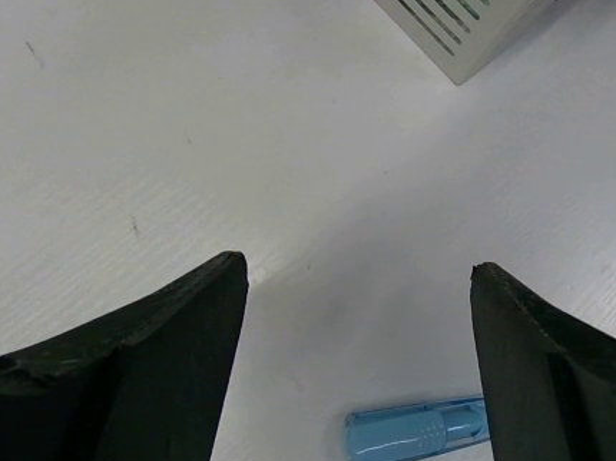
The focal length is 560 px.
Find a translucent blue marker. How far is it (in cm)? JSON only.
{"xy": [386, 438], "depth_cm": 26.7}
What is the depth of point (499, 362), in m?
0.115
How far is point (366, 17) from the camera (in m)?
0.317
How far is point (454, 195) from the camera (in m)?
0.308
